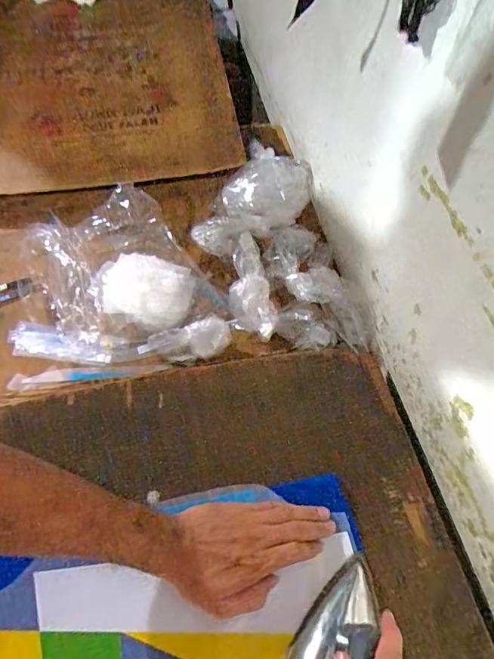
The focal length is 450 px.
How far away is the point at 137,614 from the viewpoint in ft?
1.414

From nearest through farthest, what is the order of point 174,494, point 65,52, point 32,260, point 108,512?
point 108,512 < point 174,494 < point 32,260 < point 65,52

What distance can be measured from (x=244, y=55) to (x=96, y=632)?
1.117 m

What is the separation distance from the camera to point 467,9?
33.8 centimetres

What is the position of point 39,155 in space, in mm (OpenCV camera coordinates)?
(-341, -286, 735)

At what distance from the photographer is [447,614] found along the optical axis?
439 millimetres

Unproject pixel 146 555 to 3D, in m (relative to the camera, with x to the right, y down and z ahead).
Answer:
(-0.090, 0.202, 0.399)

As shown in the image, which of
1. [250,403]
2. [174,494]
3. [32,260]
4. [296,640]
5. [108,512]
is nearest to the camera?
[108,512]

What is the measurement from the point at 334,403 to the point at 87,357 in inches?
13.15

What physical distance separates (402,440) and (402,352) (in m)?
0.104

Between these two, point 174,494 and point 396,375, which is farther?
point 396,375

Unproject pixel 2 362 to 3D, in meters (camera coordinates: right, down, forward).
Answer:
(-0.329, 0.044, 0.602)

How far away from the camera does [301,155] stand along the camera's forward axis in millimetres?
749

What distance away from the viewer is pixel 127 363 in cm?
61.2

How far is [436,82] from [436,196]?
9.6 cm

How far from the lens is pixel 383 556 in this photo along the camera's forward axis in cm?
46.8

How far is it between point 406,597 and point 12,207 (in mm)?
739

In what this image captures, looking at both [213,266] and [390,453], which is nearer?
[390,453]

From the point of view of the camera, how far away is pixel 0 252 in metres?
0.672

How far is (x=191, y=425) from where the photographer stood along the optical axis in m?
0.534

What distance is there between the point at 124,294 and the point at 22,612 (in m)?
0.384

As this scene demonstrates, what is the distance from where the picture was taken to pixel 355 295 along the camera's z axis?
24.12 inches

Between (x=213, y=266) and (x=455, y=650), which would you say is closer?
(x=455, y=650)
